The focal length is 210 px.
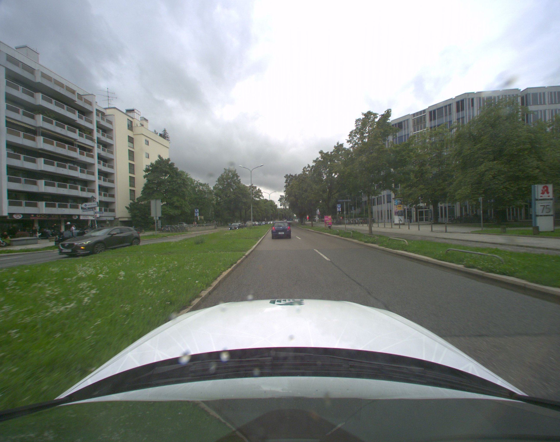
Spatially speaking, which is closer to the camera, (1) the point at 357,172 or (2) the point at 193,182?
(1) the point at 357,172

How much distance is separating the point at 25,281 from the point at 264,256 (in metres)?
6.63

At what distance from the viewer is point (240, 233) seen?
22.2 m

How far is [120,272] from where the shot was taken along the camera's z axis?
5.39 metres

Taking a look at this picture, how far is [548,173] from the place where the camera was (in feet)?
61.1

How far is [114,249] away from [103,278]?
28.4ft

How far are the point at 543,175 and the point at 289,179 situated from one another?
48.0 meters

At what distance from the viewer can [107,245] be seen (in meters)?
12.0

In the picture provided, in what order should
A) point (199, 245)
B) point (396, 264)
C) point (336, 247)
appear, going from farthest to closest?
point (199, 245) → point (336, 247) → point (396, 264)

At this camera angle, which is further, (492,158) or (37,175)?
(37,175)

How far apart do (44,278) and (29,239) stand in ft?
81.7

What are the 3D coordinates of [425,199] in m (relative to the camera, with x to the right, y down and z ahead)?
(19.88, -2.82, 29.38)

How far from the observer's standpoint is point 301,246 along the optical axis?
41.3 ft

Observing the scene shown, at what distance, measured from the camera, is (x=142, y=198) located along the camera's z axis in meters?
40.7

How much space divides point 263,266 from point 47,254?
15810mm

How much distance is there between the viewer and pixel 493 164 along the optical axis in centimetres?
1917

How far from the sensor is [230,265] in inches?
260

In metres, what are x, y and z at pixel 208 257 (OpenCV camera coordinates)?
(-2.70, 1.33, 7.49)

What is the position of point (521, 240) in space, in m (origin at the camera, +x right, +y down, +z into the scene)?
(11.24, 0.95, 9.93)

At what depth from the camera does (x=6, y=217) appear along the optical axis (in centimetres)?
2528

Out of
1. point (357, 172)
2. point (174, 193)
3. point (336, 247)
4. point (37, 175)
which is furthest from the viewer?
point (174, 193)

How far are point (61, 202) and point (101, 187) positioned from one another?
1004 centimetres

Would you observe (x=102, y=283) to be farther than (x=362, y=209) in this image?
No
